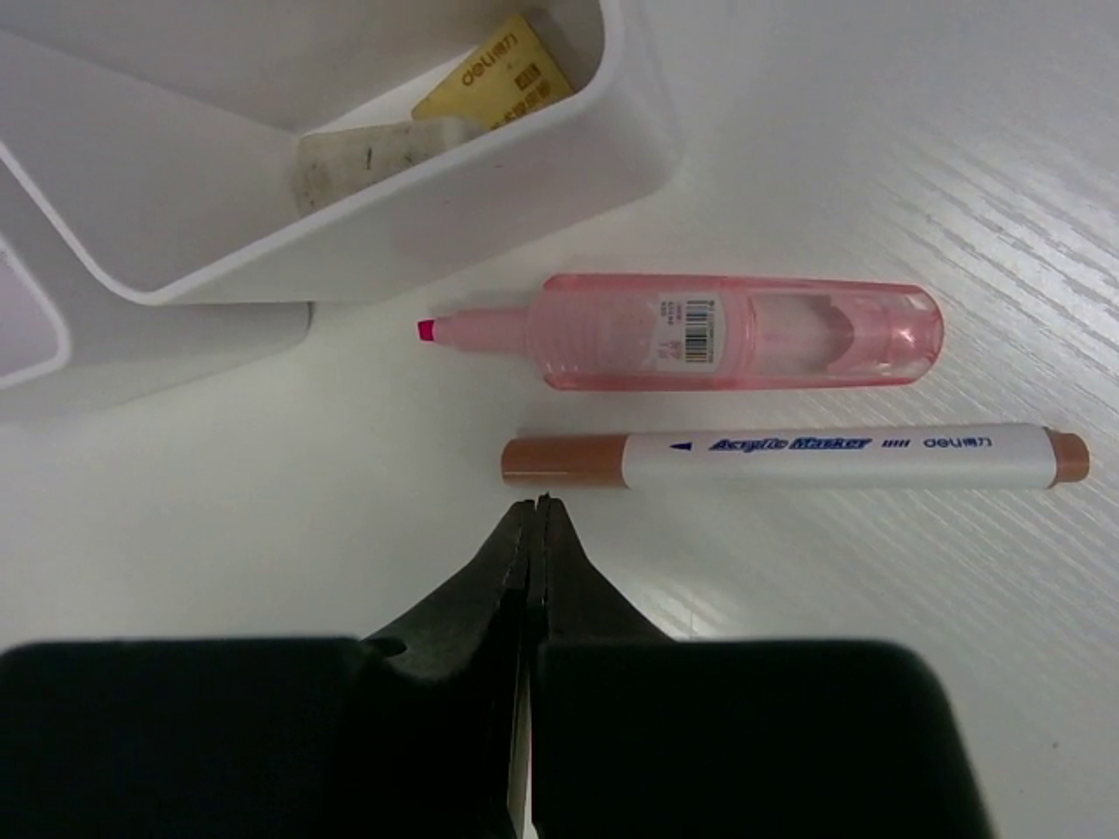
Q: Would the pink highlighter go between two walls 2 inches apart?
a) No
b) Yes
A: b) Yes
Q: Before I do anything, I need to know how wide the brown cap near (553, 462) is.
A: 0.4 inches
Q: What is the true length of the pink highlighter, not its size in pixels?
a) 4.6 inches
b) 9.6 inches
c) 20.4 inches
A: a) 4.6 inches
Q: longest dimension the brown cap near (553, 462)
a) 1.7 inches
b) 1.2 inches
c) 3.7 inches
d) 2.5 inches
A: b) 1.2 inches
